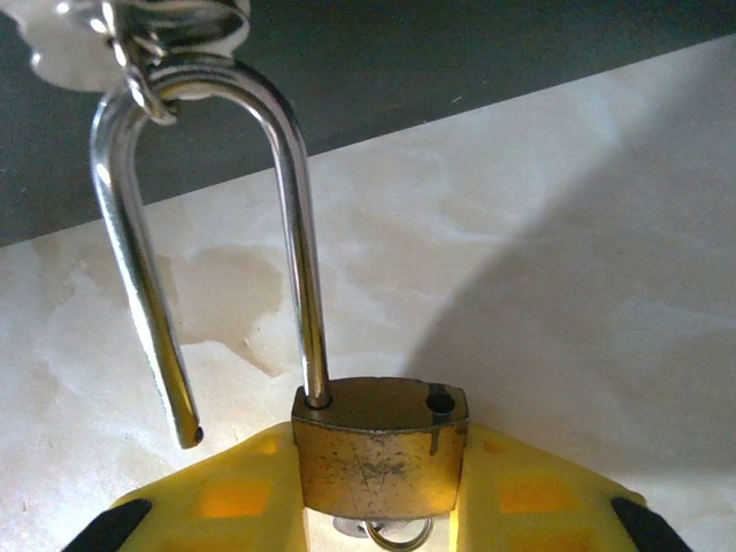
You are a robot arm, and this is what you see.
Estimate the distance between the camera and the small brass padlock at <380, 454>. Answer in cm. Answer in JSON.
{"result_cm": 7.9}
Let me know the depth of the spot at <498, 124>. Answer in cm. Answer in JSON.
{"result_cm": 9.2}
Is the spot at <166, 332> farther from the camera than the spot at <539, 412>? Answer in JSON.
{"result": false}
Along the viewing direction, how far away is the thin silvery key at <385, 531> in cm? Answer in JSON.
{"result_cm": 10.0}
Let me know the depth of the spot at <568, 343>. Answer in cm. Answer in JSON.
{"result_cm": 9.0}
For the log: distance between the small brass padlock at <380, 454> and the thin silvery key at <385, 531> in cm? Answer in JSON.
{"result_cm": 3.3}
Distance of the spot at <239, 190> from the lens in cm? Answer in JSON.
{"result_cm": 10.7}
